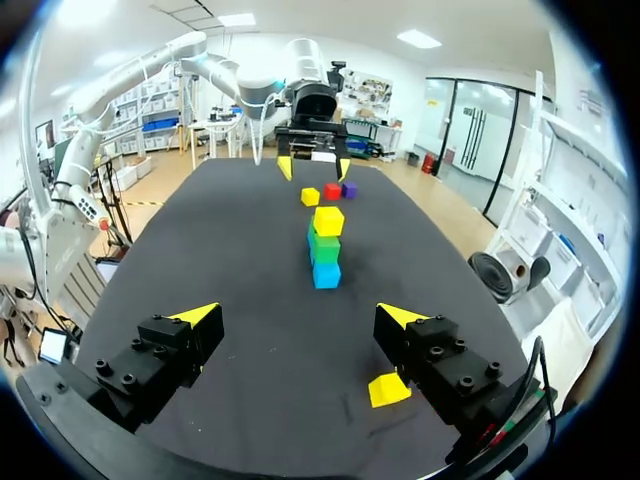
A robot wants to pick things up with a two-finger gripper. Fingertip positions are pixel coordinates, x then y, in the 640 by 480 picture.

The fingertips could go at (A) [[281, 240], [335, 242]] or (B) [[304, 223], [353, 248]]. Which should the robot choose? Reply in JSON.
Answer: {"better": "B", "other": "slips"}

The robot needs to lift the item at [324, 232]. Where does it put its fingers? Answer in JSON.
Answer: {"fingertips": [[305, 222], [349, 251]]}

